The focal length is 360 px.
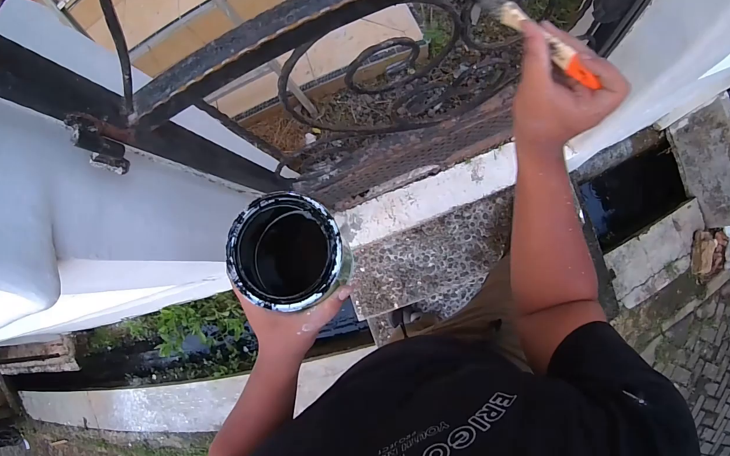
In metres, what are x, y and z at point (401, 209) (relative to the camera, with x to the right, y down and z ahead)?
(0.120, -0.059, 1.181)

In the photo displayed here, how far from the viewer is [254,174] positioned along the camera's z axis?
63.6 centimetres

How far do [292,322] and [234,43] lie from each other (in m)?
0.27

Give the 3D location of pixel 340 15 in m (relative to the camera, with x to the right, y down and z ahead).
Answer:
(-0.020, -0.194, 0.289)

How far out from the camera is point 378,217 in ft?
3.92

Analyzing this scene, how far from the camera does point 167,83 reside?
0.987 ft

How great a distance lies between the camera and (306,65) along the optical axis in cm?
117.3

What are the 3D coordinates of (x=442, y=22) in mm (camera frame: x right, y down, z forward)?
(296, -741, 1147)

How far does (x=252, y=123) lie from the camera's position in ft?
4.10

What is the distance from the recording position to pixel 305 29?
0.29 meters

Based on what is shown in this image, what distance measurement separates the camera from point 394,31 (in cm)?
113.7

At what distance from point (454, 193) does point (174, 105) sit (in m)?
0.98

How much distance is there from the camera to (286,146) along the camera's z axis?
1.17m

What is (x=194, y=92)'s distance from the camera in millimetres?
314
